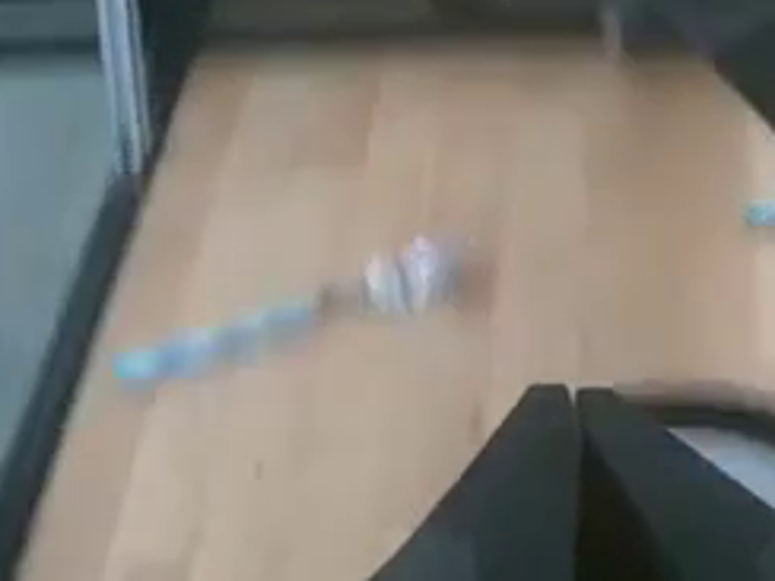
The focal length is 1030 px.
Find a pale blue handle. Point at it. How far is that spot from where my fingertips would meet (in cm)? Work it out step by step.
Where the fingertips would meet: at (558, 461), depth ≈ 10.9 cm
Pale blue handle: at (195, 350), depth ≈ 58.8 cm
Forward = object depth − fingertip depth = 58.8 − 10.9 = 47.9 cm
Right of the fingertips ≈ -16.1 cm
Down from the fingertips ≈ 1.9 cm
Straight-line distance = √(forward² + right² + down²) = √(47.9² + (-16.1)² + 1.9²) = 50.6 cm
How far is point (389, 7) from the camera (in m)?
0.726
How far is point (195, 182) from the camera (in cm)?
67.1
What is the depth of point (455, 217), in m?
0.620
